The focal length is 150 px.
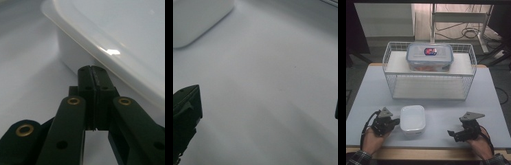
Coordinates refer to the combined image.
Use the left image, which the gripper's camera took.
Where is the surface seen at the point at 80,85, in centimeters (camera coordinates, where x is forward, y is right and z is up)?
(8.9, -0.1, -0.2)

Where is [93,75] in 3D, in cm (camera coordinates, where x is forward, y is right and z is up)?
(10.0, 0.8, 0.4)

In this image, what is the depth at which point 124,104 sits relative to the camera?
7.5cm

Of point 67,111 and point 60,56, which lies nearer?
point 67,111

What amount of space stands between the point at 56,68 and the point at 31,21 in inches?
2.76

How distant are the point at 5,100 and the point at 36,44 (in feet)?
0.22

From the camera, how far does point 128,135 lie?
0.194 ft

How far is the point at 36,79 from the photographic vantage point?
142 millimetres

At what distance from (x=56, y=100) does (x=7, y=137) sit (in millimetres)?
80

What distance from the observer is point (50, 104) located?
13.3 cm

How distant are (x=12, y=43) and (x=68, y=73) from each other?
6.9cm

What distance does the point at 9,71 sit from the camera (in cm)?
14.2

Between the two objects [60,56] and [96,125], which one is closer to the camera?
[96,125]

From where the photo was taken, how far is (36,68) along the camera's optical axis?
5.80 inches

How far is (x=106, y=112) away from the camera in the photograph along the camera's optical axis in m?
0.08

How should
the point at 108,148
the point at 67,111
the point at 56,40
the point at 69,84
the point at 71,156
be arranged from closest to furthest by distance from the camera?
the point at 71,156 → the point at 67,111 → the point at 108,148 → the point at 69,84 → the point at 56,40

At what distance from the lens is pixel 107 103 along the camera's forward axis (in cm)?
8.3
